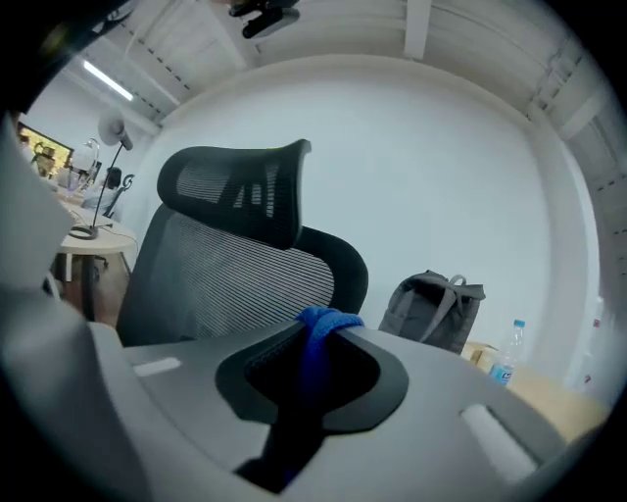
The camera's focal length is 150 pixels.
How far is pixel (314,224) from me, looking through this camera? Roughly 60.3 centimeters from the viewpoint.
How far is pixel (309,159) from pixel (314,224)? 35.5 centimeters or so.
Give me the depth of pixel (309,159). Roughly 67.2 centimeters from the viewpoint.
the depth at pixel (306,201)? Depth: 63.2 centimeters.
